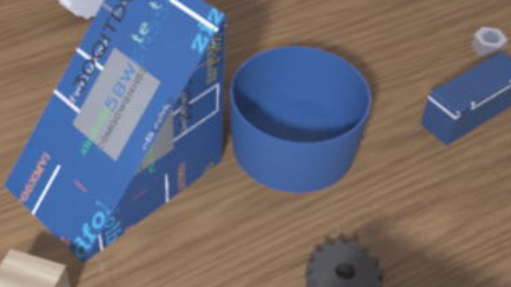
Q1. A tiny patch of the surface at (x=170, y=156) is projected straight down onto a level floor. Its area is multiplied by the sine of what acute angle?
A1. Roughly 0 degrees.

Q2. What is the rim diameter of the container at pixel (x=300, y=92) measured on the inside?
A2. Roughly 64 millimetres.

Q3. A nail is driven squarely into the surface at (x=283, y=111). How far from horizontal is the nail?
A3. Roughly 90 degrees.

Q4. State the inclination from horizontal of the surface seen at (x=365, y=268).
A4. Roughly 0 degrees.

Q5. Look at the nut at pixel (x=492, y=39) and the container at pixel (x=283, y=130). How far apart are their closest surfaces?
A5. Roughly 97 millimetres.

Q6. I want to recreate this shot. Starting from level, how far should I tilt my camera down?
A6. Roughly 48 degrees.

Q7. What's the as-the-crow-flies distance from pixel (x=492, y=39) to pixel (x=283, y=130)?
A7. Roughly 143 millimetres.

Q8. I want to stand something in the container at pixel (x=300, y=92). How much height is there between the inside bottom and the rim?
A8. Roughly 34 millimetres.

